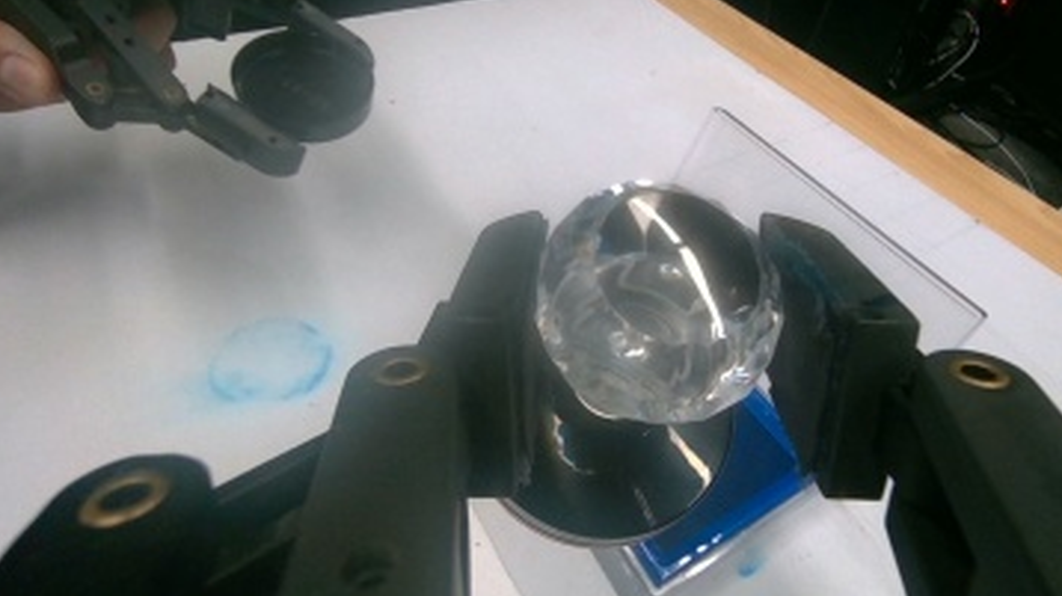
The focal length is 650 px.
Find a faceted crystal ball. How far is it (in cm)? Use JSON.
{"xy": [657, 280], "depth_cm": 9.2}
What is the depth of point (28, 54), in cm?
22.0
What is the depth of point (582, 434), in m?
0.10
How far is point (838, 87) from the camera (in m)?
0.54
